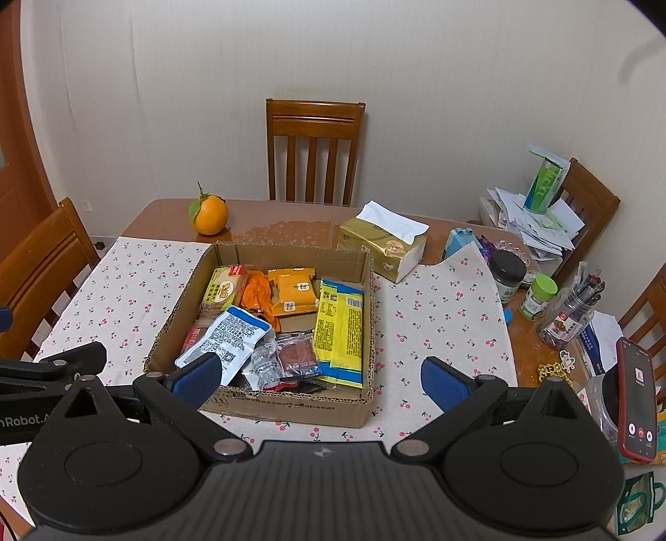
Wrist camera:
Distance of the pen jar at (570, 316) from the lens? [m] 0.376 m.
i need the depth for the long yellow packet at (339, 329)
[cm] It's 39.6 cm away.
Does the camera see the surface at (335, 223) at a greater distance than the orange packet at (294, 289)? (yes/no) yes
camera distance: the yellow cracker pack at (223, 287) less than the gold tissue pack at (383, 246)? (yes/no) yes
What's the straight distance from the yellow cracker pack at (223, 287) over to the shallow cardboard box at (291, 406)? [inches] My estimate is 8.3 in.
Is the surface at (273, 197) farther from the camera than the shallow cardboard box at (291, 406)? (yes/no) yes
